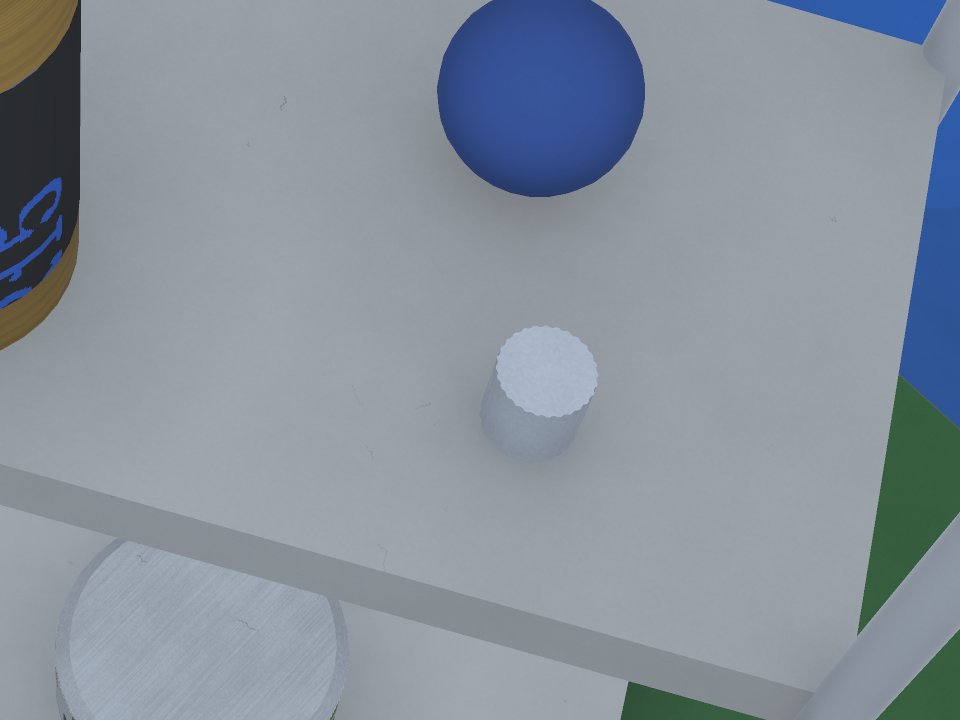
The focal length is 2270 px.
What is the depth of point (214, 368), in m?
0.419
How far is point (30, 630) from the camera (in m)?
0.688
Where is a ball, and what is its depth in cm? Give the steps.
Pixel: (541, 94)
Endpoints: (438, 98), (644, 98)
Apparent size = 644 - 438 = 206 px
True size: about 3.9 cm
Distance from the camera = focal length * true size / apparent size = 2270 * 3.9 / 206 = 43.0 cm
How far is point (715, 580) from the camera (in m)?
0.414
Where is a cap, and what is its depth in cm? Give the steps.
Pixel: (538, 394)
Endpoints: (514, 458), (562, 331)
Apparent size = sqrt((562 - 514)^2 + (458 - 331)^2) = 136 px
True size: about 2.6 cm
Distance from the camera = focal length * true size / apparent size = 2270 * 2.6 / 136 = 43.4 cm
